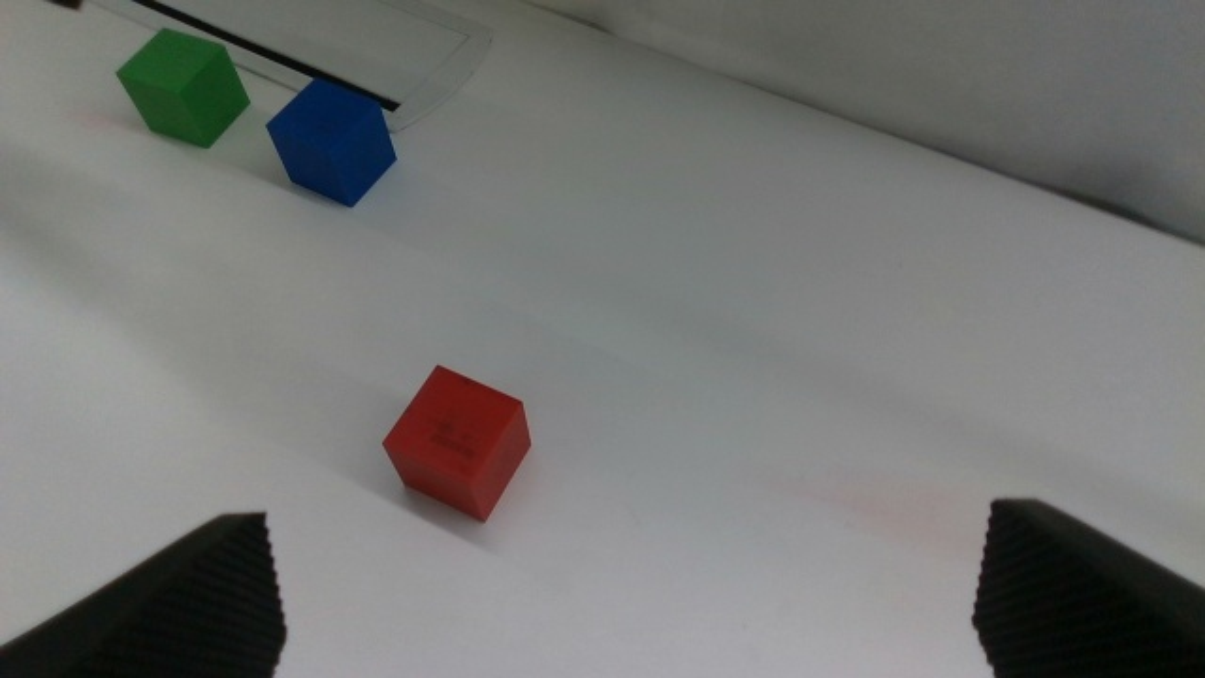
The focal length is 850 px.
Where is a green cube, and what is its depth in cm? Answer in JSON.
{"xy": [181, 83], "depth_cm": 53.2}
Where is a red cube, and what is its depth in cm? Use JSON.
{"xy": [458, 441], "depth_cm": 39.8}
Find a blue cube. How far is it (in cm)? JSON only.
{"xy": [328, 130], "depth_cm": 51.3}
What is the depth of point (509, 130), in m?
0.58
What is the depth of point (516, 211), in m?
0.54
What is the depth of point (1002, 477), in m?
0.45
